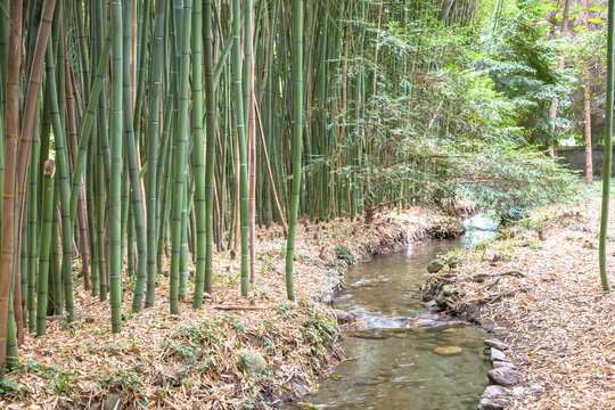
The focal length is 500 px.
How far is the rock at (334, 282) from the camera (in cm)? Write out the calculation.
Endpoints: (335, 272), (335, 291)
True size ≈ 16.2 cm
Size in the image = 291 - 272 = 19 px
Distance from the camera = focal length * true size / size in the image = 500 * 16.2 / 19 = 426.3 cm
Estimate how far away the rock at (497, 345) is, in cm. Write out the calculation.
Endpoints: (483, 342), (508, 347)
True size ≈ 13.3 cm
Size in the image = sqrt((508 - 483)^2 + (347 - 342)^2) = 25 px
Distance from the camera = focal length * true size / size in the image = 500 * 13.3 / 25 = 266.0 cm
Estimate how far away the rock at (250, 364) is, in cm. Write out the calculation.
Endpoints: (237, 363), (267, 363)
True size ≈ 12.4 cm
Size in the image = 267 - 237 = 30 px
Distance from the camera = focal length * true size / size in the image = 500 * 12.4 / 30 = 206.7 cm
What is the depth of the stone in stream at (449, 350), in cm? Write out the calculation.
Endpoints: (433, 350), (462, 350)
True size ≈ 15.9 cm
Size in the image = 462 - 433 = 29 px
Distance from the camera = focal length * true size / size in the image = 500 * 15.9 / 29 = 274.1 cm
